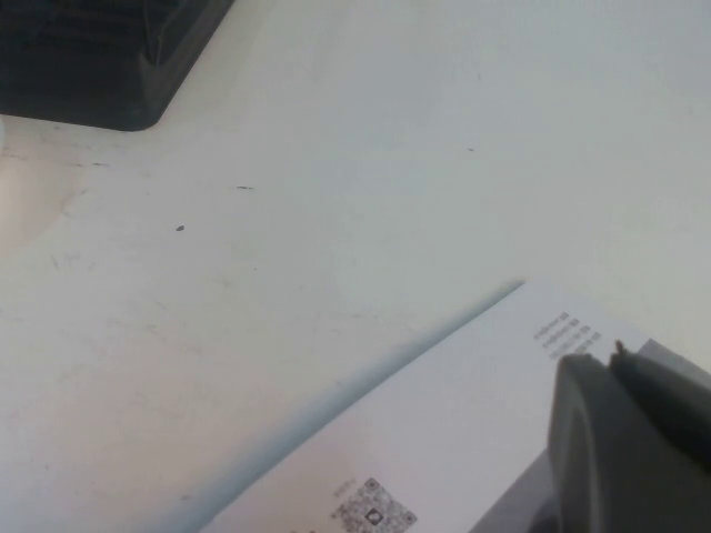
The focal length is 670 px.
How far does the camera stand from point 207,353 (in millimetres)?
271

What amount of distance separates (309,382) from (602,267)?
0.163m

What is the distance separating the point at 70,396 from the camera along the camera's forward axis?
251 mm

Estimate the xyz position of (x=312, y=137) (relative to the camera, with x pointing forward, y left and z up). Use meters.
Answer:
(0.403, 0.020, 0.082)

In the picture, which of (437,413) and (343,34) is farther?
(343,34)

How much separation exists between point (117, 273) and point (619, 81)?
1.263 feet

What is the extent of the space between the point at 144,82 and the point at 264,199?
0.109 m

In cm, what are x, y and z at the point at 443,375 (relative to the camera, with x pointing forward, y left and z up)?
(26.5, -3.8, -4.0)

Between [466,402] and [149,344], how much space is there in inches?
5.04

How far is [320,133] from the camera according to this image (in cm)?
40.8

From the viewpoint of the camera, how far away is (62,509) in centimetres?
21.9

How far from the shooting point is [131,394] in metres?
0.254

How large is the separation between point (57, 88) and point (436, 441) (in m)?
0.303

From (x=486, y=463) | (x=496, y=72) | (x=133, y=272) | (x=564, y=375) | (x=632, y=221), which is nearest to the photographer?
(x=564, y=375)

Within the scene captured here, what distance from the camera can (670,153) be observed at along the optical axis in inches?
16.56

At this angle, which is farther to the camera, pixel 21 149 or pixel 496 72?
pixel 496 72

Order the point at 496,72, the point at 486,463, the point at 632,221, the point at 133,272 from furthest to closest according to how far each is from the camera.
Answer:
the point at 496,72, the point at 632,221, the point at 133,272, the point at 486,463

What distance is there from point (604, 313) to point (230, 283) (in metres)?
0.168

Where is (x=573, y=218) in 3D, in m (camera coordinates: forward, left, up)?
(0.362, -0.122, 0.030)

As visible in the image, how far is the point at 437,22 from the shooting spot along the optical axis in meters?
0.552

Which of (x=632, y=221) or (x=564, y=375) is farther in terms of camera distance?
(x=632, y=221)

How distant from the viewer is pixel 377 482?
0.226m

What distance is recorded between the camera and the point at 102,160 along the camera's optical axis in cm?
36.7
